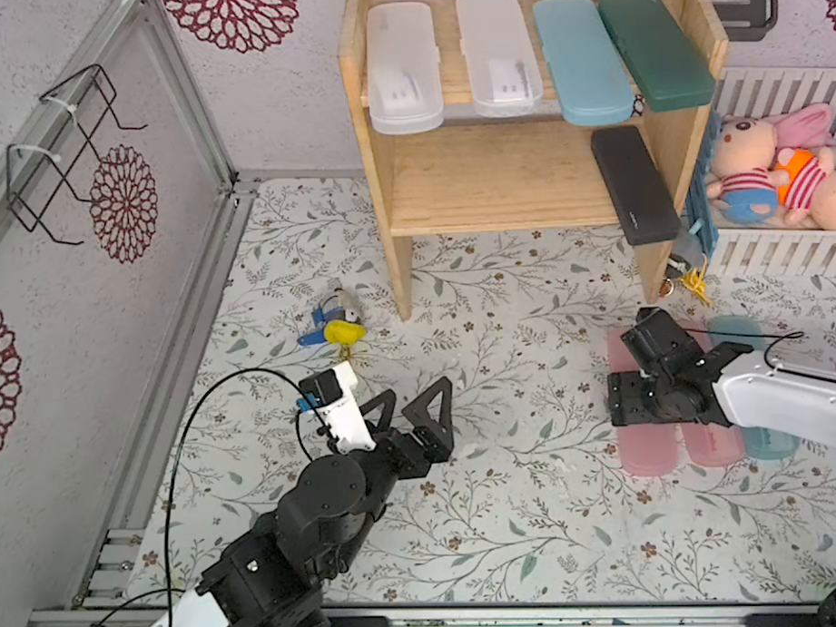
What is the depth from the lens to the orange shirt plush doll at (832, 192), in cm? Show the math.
Actual size ~ 12.6 cm
Edge pixels: (832, 153), (832, 231)
Size in the image = 231 - 153 = 78 px
Focal length ~ 680 px
Distance = focal length * actual size / size in the image = 680 * 12.6 / 78 = 109.8 cm
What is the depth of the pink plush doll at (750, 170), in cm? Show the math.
Actual size ~ 16.8 cm
Edge pixels: (750, 118), (750, 222)
Size in the image = 222 - 118 = 104 px
Distance = focal length * actual size / size in the image = 680 * 16.8 / 104 = 109.8 cm
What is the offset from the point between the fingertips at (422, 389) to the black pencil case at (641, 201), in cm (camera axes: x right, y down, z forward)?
27.2, -22.0, 12.0
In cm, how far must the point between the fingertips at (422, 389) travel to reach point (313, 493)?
21.6
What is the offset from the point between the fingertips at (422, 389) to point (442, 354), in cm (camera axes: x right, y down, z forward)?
-0.3, 0.1, 23.7
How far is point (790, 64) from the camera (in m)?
1.126
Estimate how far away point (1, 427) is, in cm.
74.4
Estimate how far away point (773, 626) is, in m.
0.769
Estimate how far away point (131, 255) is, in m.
0.995
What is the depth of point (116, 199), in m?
0.958
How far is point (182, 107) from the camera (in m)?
1.133
